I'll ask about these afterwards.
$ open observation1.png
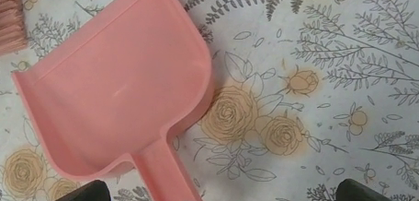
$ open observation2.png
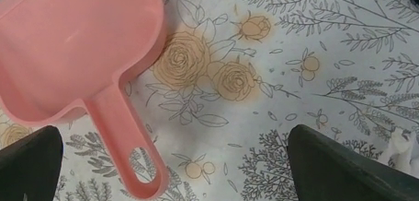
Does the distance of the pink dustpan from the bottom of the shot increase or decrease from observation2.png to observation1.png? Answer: Decrease.
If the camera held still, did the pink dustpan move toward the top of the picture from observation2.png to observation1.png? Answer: No.
